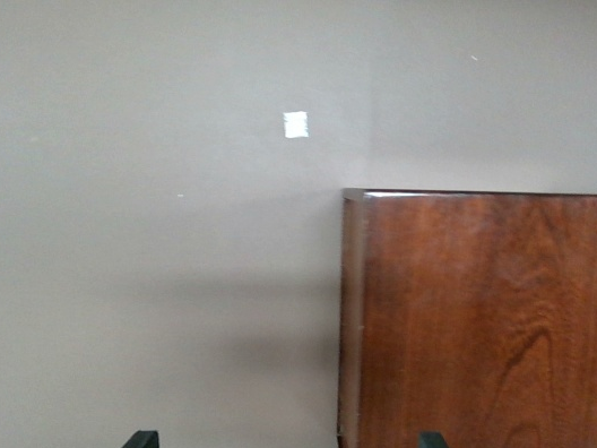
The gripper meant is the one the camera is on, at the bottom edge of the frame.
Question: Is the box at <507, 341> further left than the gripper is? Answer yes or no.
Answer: No.

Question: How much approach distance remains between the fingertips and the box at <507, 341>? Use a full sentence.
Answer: Only counting the approach direction, the box at <507, 341> is forward of the fingertip plane by 8.1 in.

